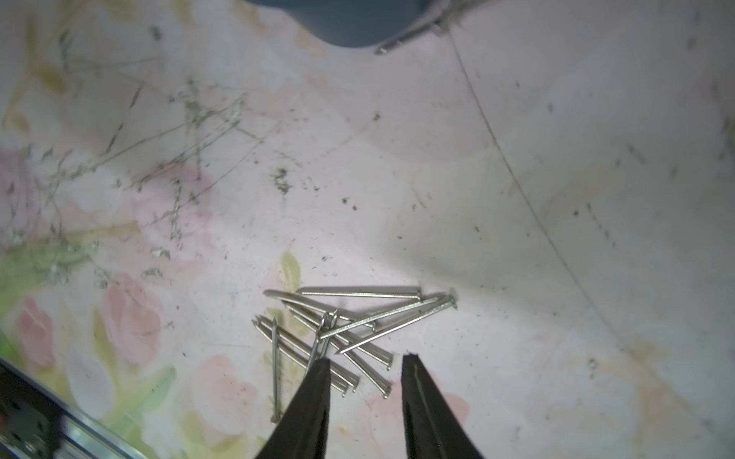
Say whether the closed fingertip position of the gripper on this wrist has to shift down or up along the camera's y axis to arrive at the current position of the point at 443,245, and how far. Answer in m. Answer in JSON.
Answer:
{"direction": "up", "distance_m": 0.041}

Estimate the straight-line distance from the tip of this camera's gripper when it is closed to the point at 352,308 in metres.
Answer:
0.056

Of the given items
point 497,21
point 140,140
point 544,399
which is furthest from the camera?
point 140,140

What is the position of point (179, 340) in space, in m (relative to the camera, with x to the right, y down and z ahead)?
(-0.138, 0.081, 0.192)

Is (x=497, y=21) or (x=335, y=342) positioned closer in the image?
(x=497, y=21)

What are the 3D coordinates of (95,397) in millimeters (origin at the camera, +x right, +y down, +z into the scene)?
(-244, 147, 233)

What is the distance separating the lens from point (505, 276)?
0.126 meters

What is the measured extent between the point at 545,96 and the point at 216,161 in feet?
0.570

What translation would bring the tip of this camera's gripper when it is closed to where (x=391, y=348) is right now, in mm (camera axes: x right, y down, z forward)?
(15, 17, 54)

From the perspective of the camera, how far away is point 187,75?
0.150 meters

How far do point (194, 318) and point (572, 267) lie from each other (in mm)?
232

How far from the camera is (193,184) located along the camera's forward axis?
0.163m

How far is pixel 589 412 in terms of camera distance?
12.8 cm

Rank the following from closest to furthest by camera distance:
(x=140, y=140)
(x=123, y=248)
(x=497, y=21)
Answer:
(x=497, y=21), (x=140, y=140), (x=123, y=248)

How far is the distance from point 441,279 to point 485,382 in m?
0.058

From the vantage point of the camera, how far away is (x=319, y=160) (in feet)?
0.456

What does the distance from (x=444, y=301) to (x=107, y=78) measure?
9.61 inches

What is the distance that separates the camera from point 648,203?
0.350 feet

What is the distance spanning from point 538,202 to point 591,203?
0.021m

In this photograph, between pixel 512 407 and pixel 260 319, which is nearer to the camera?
pixel 512 407

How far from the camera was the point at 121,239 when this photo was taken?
7.41 inches

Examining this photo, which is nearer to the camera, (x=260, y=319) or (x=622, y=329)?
(x=622, y=329)

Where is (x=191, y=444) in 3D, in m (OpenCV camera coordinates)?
(-0.142, 0.169, 0.211)

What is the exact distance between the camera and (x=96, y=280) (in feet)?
0.668

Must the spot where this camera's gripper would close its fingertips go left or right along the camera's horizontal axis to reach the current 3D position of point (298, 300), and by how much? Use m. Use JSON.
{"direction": "left", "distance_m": 0.041}

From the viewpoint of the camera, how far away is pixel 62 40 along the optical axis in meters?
0.168

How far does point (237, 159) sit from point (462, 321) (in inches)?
5.99
